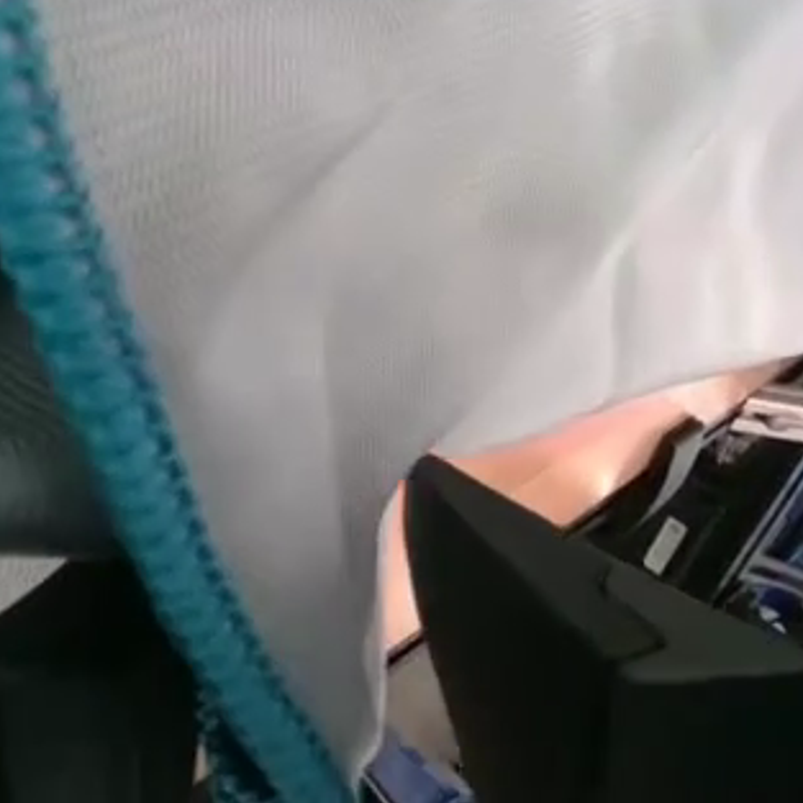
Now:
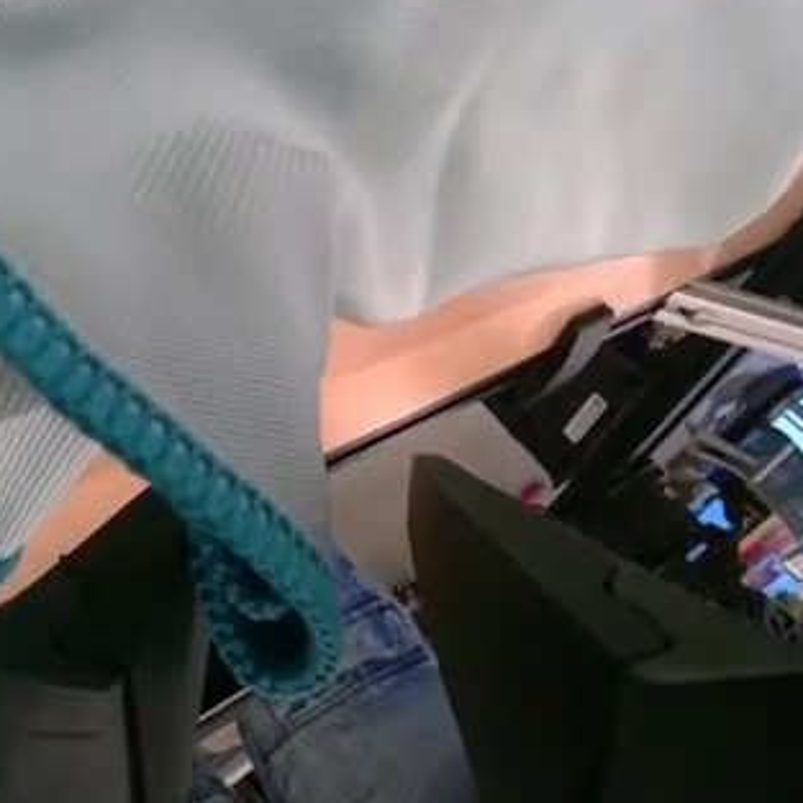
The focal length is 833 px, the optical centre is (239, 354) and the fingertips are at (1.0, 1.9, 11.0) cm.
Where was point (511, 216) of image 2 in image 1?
[681, 319]
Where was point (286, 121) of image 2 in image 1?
[484, 258]
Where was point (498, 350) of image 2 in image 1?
[598, 480]
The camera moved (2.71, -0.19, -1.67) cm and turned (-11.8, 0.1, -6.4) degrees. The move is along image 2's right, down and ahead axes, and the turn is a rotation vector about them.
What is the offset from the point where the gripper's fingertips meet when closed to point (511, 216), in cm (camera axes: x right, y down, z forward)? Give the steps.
Match in image 1: (681, 319)
Lens distortion: small
Corrected for the turn = (681, 319) rotated by (11.8, -0.1, 6.4) degrees = (701, 195)
Parallax in x = 701 - 511 = 190 px
Pixels from centre = 701 - 239 = 462 px
Depth = (focal length * move right - pixels from centre * move ahead) / parallax = (833 * 2.71 - 462 * (-1.67)) / 190 = (2257.43 - (-771.54)) / 190 = 3028.97 / 190 = 15.9 cm
Right of the camera = (x - centre x) * depth / focal length = (511 - 239) * 15.9 / 833 = 5.2 cm
Down from the camera = (y - centre y) * depth / focal length = (216 - 354) * 15.9 / 833 = -2.6 cm
From the fingertips = (right, down, depth) - fingertips = (5.2, -2.6, 15.9) - (1.0, 1.9, 11.0) = (4.2, -4.5, 4.9) cm
Would closing now pinch that exact spot? no
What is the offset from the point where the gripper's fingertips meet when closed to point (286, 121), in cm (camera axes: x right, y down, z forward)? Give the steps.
Match in image 1: (484, 258)
Lens distortion: small
Corrected for the turn = (484, 258) rotated by (11.8, -0.1, 6.4) degrees = (512, 108)
Parallax in x = 512 - 286 = 226 px
Pixels from centre = 512 - 239 = 273 px
Depth = (focal length * move right - pixels from centre * move ahead) / parallax = (833 * 2.71 - 273 * (-1.67)) / 226 = (2257.43 - (-455.91)) / 226 = 2713.34 / 226 = 12.0 cm
Right of the camera = (x - centre x) * depth / focal length = (286 - 239) * 12.0 / 833 = 0.7 cm
Down from the camera = (y - centre y) * depth / focal length = (121 - 354) * 12.0 / 833 = -3.4 cm
From the fingertips = (right, down, depth) - fingertips = (0.7, -3.4, 12.0) - (1.0, 1.9, 11.0) = (-0.3, -5.3, 1.0) cm
Would closing now pinch that exact spot? no
